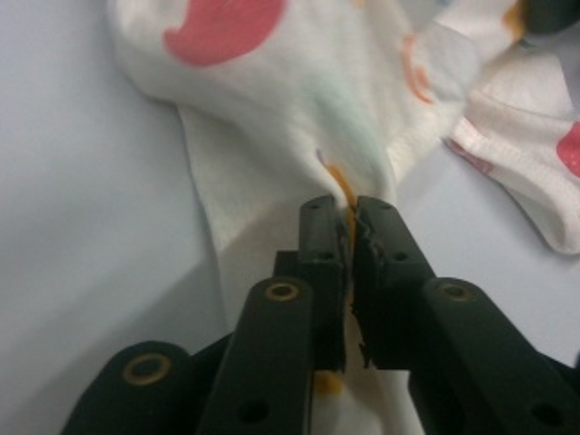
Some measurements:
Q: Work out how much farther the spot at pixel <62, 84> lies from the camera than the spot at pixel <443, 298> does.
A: Looks like 5.4 centimetres.
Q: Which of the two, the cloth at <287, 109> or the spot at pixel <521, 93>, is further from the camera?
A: It's the spot at pixel <521, 93>.
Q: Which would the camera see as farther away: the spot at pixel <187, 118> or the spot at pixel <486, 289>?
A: The spot at pixel <486, 289> is further.
